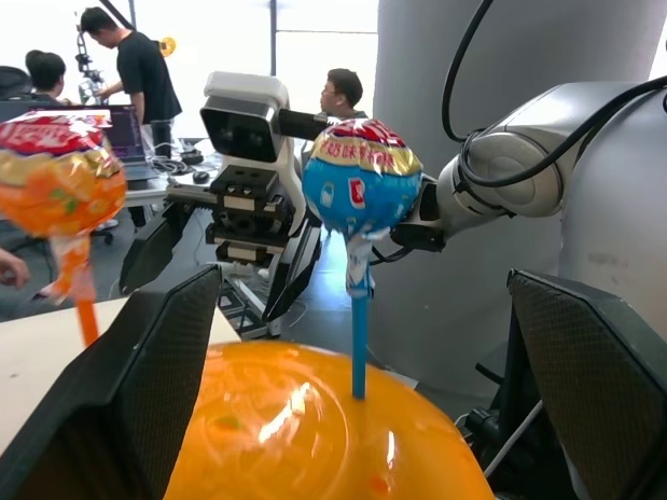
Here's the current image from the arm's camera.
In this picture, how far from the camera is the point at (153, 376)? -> It's about 66 millimetres away.
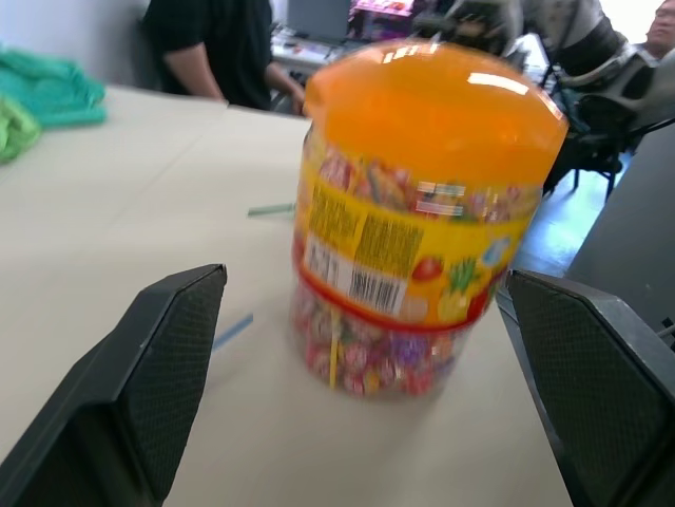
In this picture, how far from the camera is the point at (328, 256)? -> It's about 224 millimetres away.
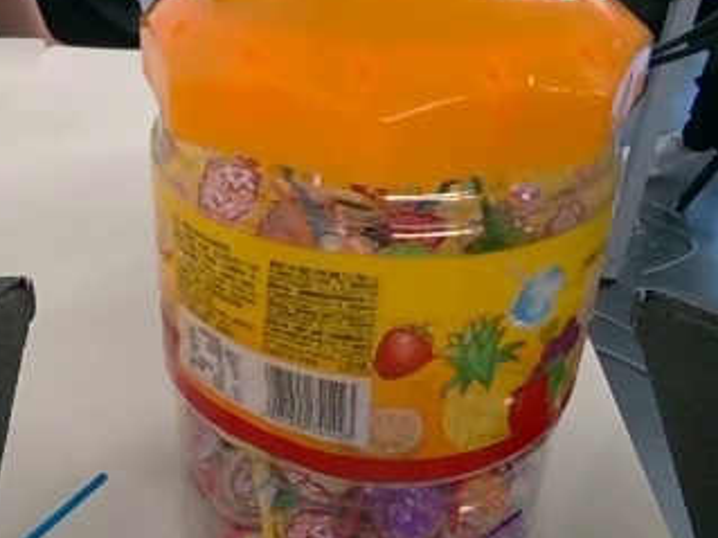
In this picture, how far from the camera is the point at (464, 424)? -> It's about 244 millimetres away.
